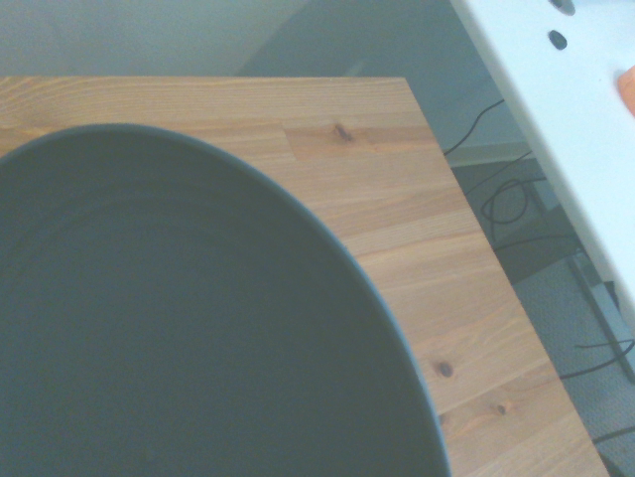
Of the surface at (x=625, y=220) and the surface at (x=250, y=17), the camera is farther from the surface at (x=250, y=17).
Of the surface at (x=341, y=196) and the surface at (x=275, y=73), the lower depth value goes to the surface at (x=341, y=196).
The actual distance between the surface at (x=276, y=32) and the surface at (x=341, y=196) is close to 0.523 meters.
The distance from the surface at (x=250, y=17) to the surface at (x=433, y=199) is 0.479 meters.
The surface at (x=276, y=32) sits 0.950 meters from the camera.
